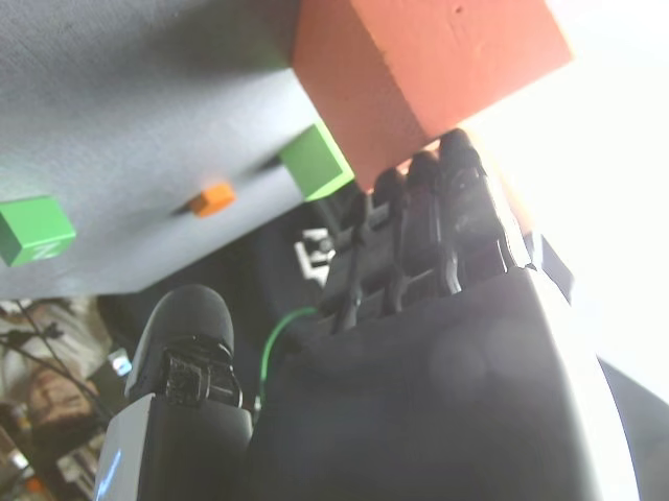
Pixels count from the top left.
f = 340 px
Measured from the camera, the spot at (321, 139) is 0.386 metres away.
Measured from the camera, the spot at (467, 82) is 0.160 metres away.
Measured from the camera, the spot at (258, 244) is 0.834 metres away.
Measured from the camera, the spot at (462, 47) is 0.160 metres away.
